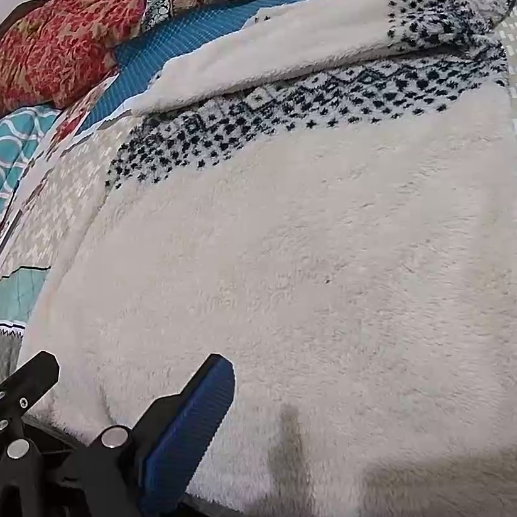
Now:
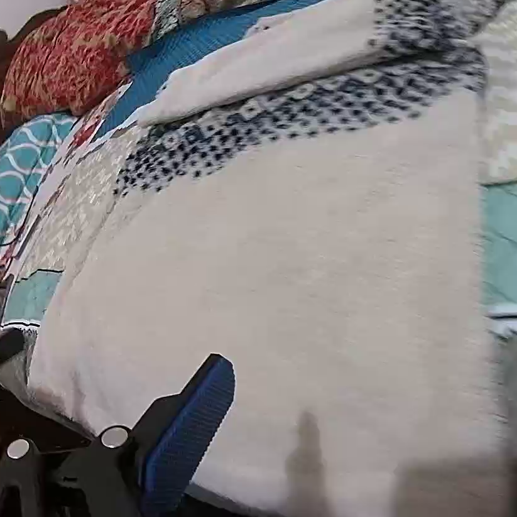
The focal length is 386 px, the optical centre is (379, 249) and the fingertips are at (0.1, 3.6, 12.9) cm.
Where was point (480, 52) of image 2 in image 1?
[502, 49]
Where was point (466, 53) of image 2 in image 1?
[488, 48]
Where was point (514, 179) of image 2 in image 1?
out of view
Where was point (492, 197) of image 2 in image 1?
out of view
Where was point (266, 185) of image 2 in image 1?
[281, 175]
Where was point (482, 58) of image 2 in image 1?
[504, 55]
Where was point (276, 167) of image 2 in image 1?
[291, 157]
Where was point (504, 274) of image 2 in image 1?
out of view
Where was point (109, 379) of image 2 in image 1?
[103, 382]
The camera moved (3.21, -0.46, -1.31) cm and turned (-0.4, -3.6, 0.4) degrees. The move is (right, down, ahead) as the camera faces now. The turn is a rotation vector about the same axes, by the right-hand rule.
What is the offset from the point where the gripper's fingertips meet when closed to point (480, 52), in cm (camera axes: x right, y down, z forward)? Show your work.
Same point in image 1: (502, 49)
Lens distortion: too large to triangulate
Estimated depth ≈ 26.4 cm
Right of the camera ≈ 7.8 cm
Down from the camera ≈ -15.3 cm
Offset = (right, down, depth) − fingertips = (7.8, -15.3, 26.4) − (0.1, 3.6, 12.9) = (7.7, -18.9, 13.5) cm
Would closing now pinch that exact spot? no
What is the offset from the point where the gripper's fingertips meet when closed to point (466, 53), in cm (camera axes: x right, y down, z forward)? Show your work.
Same point in image 1: (488, 48)
Lens distortion: too large to triangulate
Estimated depth ≈ 26.8 cm
Right of the camera ≈ 6.8 cm
Down from the camera ≈ -15.4 cm
Offset = (right, down, depth) − fingertips = (6.8, -15.4, 26.8) − (0.1, 3.6, 12.9) = (6.7, -19.0, 13.9) cm
Would closing now pinch that exact spot? no
